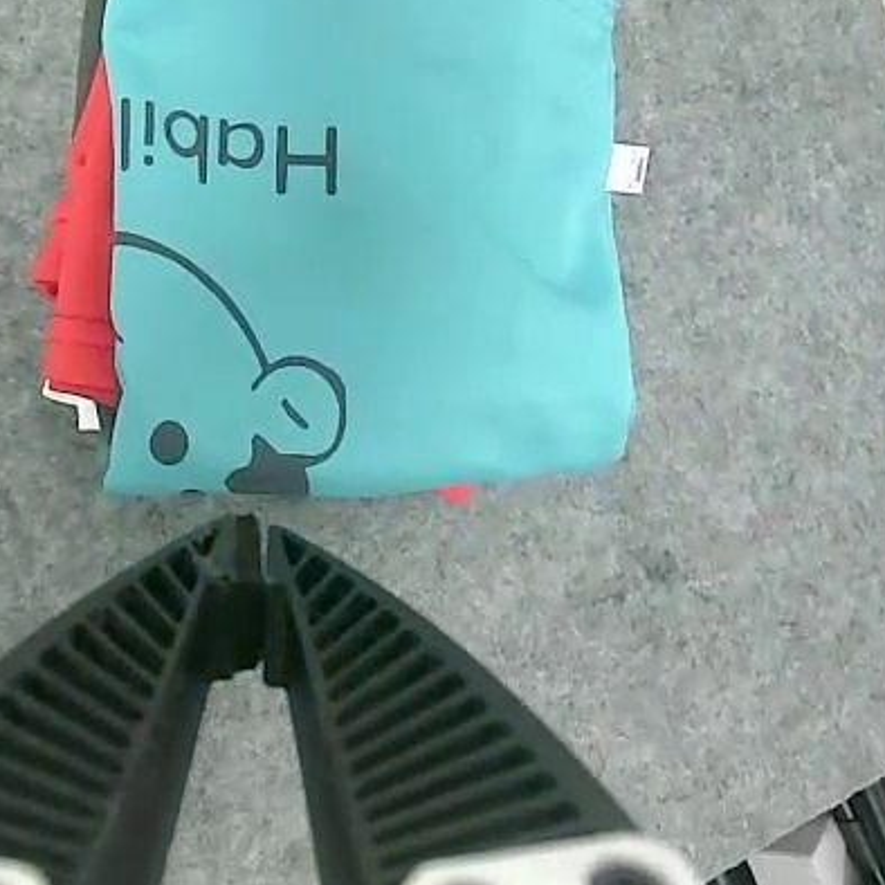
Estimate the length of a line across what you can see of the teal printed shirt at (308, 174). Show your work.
Actual span ≈ 13.7 cm
Edges: (118, 175), (606, 173)
Span in pixels = √((606 - 118)² + (175 - 173)²) = 488 px
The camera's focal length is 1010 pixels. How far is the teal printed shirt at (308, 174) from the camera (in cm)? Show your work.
Depth = focal length × actual span / span in pixels = 1010 × 13.7 / 488 = 28.4 cm
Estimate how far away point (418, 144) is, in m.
0.278
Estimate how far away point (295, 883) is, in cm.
30.7
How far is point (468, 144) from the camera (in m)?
0.280
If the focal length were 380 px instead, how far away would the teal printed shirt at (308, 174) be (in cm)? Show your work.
Depth = focal length × actual span / span in pixels = 380 × 13.7 / 488 = 10.7 cm
